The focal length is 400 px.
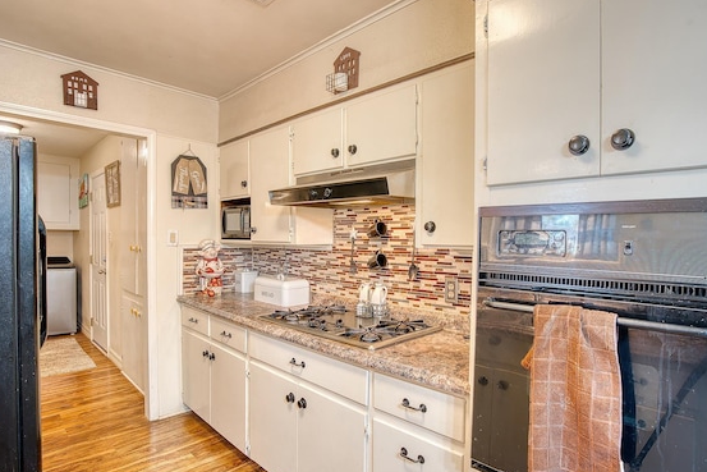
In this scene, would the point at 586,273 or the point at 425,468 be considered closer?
the point at 586,273

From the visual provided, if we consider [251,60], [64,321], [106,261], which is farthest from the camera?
[64,321]

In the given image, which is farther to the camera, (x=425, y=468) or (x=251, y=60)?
(x=251, y=60)

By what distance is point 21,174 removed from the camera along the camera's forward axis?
42.7 inches

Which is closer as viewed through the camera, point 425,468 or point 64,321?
point 425,468

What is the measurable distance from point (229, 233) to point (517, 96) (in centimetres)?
247

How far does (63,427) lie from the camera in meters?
2.96

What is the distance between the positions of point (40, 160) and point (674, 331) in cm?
677

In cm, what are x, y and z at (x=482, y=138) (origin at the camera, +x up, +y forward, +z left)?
(30, 125, -41)

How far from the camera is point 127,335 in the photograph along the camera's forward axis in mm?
3875

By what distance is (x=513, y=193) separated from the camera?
117 cm

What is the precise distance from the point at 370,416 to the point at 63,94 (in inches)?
107

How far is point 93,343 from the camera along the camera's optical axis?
5.16 m

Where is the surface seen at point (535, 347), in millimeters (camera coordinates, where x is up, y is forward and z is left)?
(-299, 1043, -488)

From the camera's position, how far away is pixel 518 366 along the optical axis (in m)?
1.11

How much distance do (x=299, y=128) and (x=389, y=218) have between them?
79 cm

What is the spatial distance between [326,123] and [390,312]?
114cm

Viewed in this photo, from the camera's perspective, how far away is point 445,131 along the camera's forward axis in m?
1.70

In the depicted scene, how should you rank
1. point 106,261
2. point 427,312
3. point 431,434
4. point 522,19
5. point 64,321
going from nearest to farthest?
point 522,19 → point 431,434 → point 427,312 → point 106,261 → point 64,321

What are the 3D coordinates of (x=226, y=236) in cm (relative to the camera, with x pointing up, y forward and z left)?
(0, 317, 98)

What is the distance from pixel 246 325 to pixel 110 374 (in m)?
2.67

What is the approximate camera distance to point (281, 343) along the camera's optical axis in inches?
80.5

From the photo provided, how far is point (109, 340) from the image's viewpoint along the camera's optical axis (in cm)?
455
